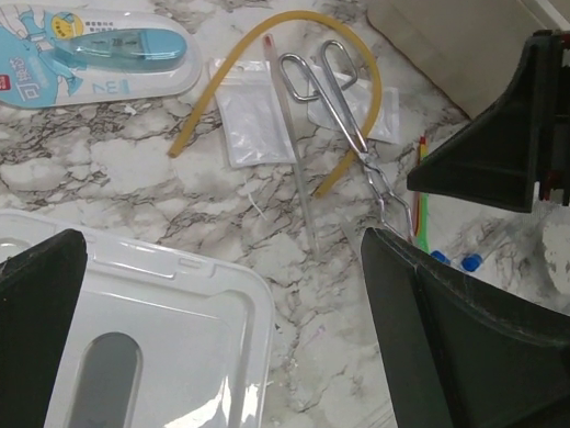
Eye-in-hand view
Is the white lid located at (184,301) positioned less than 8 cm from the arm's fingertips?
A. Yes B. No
B.
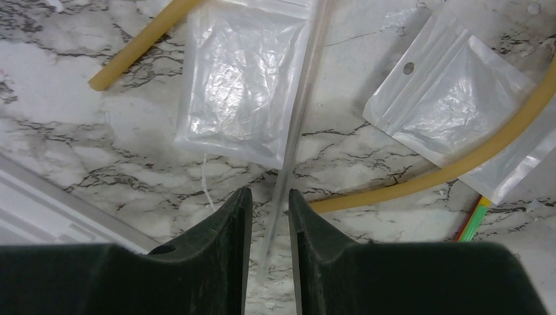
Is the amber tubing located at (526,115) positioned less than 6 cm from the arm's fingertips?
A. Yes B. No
B.
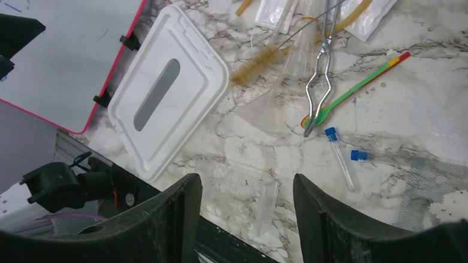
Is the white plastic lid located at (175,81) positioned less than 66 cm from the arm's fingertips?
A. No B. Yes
B.
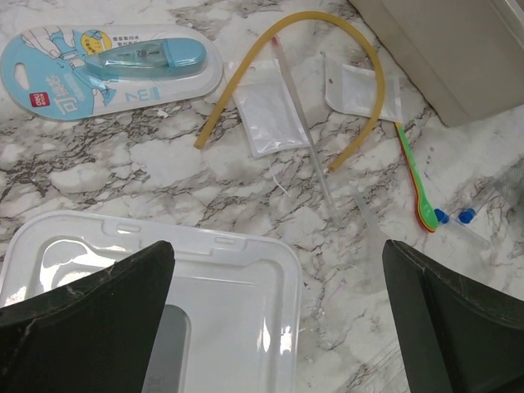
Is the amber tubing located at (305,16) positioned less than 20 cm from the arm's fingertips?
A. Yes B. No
B.
